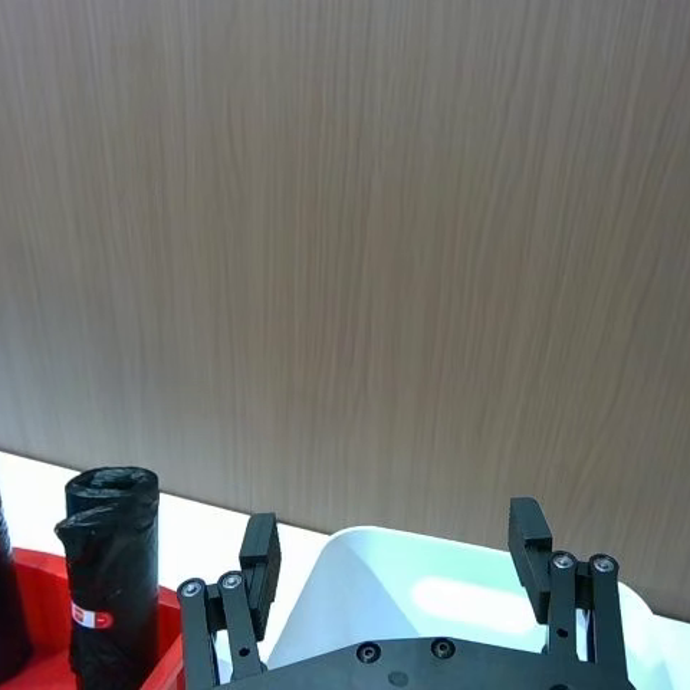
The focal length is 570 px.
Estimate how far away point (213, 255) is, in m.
0.447
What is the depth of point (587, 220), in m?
0.365
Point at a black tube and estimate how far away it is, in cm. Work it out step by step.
Pixel: (107, 535)
Edges: (69, 578), (156, 578)
Span in pixels = 156 − 69 = 87 px
Actual span ≈ 4.5 cm
Depth = focal length × actual span / span in pixels = 570 × 4.5 / 87 = 29.5 cm
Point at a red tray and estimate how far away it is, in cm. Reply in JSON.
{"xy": [40, 571], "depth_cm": 36.7}
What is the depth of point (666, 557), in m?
0.436
